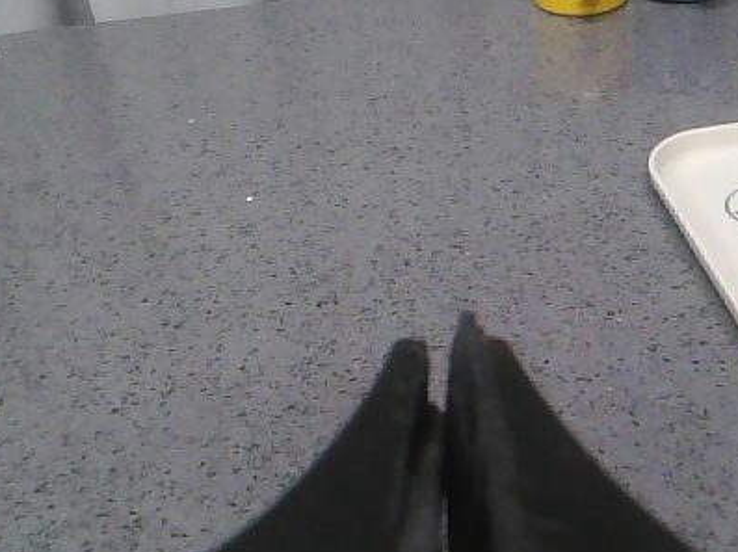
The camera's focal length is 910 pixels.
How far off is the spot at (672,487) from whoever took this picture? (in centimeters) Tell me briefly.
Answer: The estimated depth of the spot at (672,487) from the camera is 29.6 centimeters.
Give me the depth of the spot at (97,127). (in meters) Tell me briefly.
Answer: The distance between the lens and the spot at (97,127) is 0.557 meters.
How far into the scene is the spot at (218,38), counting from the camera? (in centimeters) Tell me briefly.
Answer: The depth of the spot at (218,38) is 65.2 centimeters.
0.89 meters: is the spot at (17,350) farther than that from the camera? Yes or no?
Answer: No
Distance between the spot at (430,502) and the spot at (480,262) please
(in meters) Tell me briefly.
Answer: The spot at (480,262) lies at a distance from the spot at (430,502) of about 0.312 meters.
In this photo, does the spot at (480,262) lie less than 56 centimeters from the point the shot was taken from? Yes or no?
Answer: Yes
